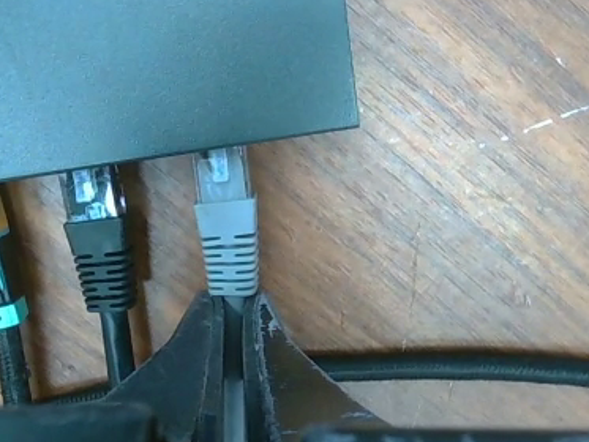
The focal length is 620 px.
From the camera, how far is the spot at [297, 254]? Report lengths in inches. 6 in
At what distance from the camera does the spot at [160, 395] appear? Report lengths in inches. 3 in
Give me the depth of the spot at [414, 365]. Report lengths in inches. 6 in
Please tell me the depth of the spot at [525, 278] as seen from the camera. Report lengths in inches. 6 in
